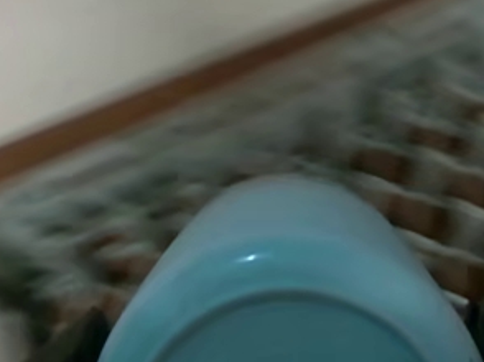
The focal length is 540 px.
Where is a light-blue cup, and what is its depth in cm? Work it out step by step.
Pixel: (288, 351)
Edges: (122, 316), (456, 316)
Span in the image = 456 - 122 = 334 px
Actual span ~ 5.0 cm
Distance from the camera = focal length * actual span / span in the image = 540 * 5.0 / 334 = 8.1 cm
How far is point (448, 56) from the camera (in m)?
0.456
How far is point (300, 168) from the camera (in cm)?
45.9
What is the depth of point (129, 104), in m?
0.512
